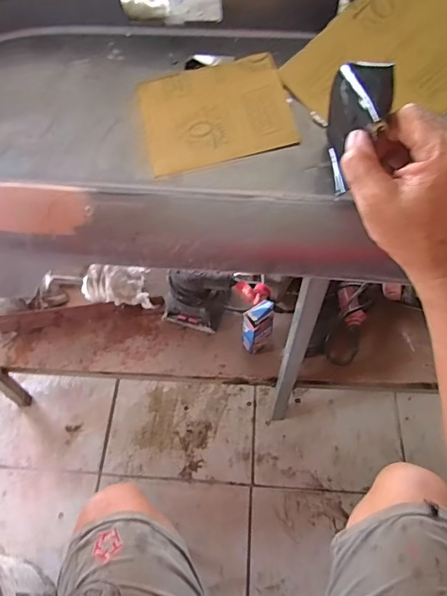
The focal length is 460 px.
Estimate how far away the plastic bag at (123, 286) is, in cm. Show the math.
Opposite edges: (80, 289), (150, 296)
Physical span ≈ 13.9 cm
Span in the image = sqrt((150 - 80)^2 + (296 - 289)^2) = 70 px
Distance from the camera = focal length * physical span / span in the image = 460 * 13.9 / 70 = 91.3 cm
